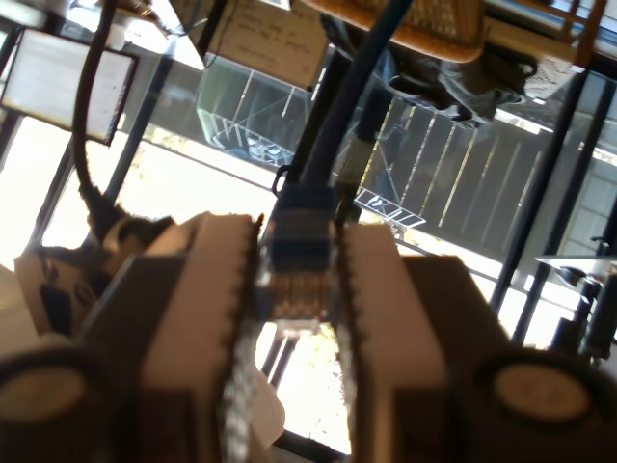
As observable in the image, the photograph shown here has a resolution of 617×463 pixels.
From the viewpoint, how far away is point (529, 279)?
2935 mm

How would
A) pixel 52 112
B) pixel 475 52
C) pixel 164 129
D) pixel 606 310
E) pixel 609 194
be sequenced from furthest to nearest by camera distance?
pixel 164 129 > pixel 609 194 > pixel 52 112 > pixel 606 310 > pixel 475 52

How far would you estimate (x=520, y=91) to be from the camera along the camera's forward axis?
1996mm

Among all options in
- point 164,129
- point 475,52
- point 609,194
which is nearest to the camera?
point 475,52

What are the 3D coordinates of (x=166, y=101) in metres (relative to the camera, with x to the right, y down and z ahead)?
(-0.750, -0.716, 3.161)

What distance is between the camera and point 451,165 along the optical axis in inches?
131.78

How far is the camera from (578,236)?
113.17 inches

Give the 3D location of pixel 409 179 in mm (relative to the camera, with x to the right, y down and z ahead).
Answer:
(593, -319, 3378)

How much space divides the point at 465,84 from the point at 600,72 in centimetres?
119.4

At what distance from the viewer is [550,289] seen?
289.8cm

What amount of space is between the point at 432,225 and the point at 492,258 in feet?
1.261

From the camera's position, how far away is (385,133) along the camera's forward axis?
11.069 ft

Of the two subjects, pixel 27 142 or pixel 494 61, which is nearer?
pixel 494 61

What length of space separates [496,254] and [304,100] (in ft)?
4.532

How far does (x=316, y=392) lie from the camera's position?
297.0 centimetres

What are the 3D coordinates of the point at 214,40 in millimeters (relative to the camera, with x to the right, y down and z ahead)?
(-388, -822, 2496)

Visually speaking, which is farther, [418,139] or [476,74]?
[418,139]

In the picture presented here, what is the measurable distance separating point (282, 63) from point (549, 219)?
1510 mm

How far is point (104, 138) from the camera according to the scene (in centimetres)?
211.5

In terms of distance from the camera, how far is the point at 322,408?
2.970 metres

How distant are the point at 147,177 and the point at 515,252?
201.2cm

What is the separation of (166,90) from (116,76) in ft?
3.517

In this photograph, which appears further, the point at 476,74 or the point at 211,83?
the point at 211,83
